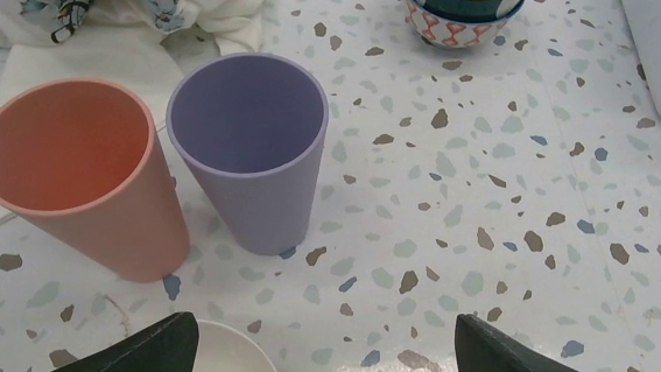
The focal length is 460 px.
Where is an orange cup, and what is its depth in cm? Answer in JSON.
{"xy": [69, 154], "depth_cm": 27.6}
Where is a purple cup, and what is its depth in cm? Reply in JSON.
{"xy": [247, 116], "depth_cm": 29.4}
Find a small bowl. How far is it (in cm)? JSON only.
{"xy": [480, 5], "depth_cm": 37.1}
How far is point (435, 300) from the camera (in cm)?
34.0
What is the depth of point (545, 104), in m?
0.428
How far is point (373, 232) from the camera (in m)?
0.361
